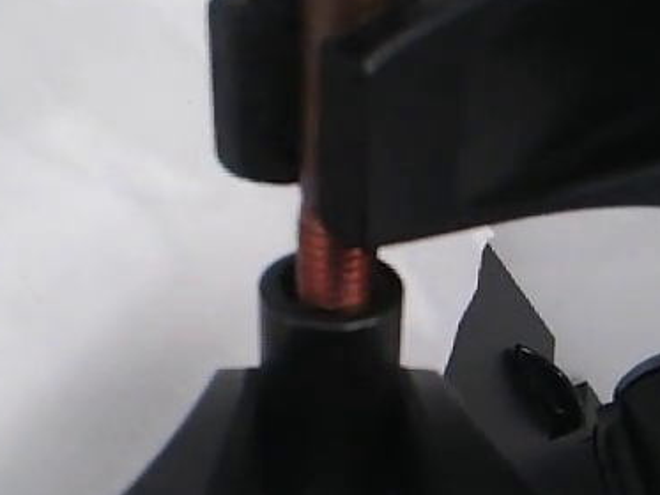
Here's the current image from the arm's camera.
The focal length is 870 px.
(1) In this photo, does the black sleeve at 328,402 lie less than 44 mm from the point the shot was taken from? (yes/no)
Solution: no
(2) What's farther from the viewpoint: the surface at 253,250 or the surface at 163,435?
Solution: the surface at 253,250
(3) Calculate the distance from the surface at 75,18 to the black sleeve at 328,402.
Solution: about 320 mm
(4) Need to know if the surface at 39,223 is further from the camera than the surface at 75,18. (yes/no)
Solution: no
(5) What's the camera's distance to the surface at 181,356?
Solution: about 335 mm
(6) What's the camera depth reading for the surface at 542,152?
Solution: about 99 mm
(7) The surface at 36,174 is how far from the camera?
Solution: about 315 mm
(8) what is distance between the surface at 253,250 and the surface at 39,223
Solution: about 120 mm
